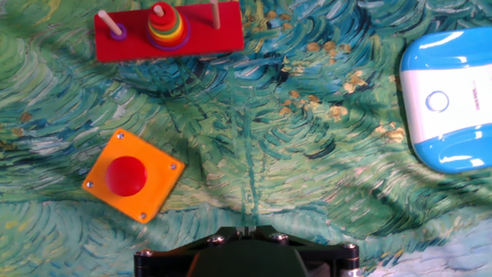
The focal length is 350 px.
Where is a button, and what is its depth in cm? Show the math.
Position in the image: (437, 102)
Opposite edges: (429, 110), (445, 94)
Size in the image = √((445 - 429)² + (110 - 94)²) = 23 px
Real size ≈ 2.7 cm
Depth = focal length · real size / size in the image = 350 · 2.7 / 23 = 41.1 cm
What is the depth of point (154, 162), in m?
0.365
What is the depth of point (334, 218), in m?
0.432
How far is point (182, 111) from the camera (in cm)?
43.2
